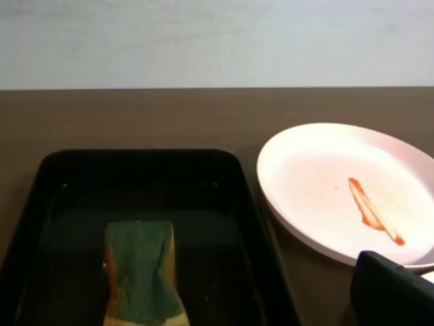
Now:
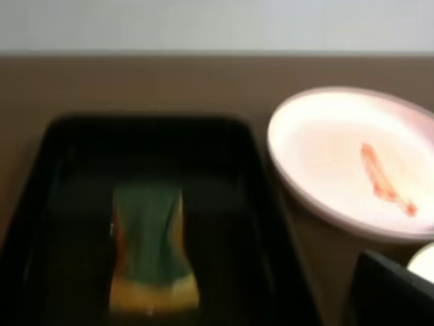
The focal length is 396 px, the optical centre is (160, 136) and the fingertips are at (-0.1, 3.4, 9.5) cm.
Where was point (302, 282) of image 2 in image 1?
[292, 316]
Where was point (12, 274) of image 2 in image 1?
[4, 314]
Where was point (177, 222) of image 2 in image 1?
[169, 258]
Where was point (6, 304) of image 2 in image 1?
out of view
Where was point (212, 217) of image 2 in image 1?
[204, 250]
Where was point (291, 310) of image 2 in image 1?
out of view
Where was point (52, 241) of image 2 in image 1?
[45, 279]
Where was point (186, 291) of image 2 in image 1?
out of view
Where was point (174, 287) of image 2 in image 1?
[166, 325]
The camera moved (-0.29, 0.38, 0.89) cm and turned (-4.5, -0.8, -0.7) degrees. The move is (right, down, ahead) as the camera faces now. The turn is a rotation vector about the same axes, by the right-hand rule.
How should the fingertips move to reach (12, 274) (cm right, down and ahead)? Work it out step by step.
Match in image 1: (4, 314)
Lens distortion: small
Without the rotation = (4, 314) rotated by (4.5, 0.8, 0.7) degrees = (13, 275)
Disparity in x = 13 − 12 = 1 px, too small to triangulate
Estimated depth ≈ 26.0 cm
Right of the camera = (x − centre x) × depth ÷ focal length = (12 − 160) × 26.0 ÷ 396 = -9.7 cm
Down from the camera = (y − centre y) × depth ÷ focal length = (274 − 136) × 26.0 ÷ 396 = 9.1 cm
Offset = (right, down, depth) − fingertips = (-9.7, 9.1, 26.0) − (-0.1, 3.4, 9.5) = (-9.6, 5.7, 16.5) cm
Between the fingers? no
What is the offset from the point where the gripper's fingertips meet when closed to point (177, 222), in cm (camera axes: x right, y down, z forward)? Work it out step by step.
Match in image 1: (169, 258)
Lens distortion: small
Without the rotation = (169, 258) rotated by (4.5, 0.8, 0.7) degrees = (173, 225)
Disparity in x = 173 − 177 = -4 px, too small to triangulate
Estimated depth ≈ 28.6 cm
Right of the camera = (x − centre x) × depth ÷ focal length = (177 − 160) × 28.6 ÷ 396 = 1.2 cm
Down from the camera = (y − centre y) × depth ÷ focal length = (222 − 136) × 28.6 ÷ 396 = 6.2 cm
Offset = (right, down, depth) − fingertips = (1.2, 6.2, 28.6) − (-0.1, 3.4, 9.5) = (1.3, 2.8, 19.1) cm
Between the fingers? no
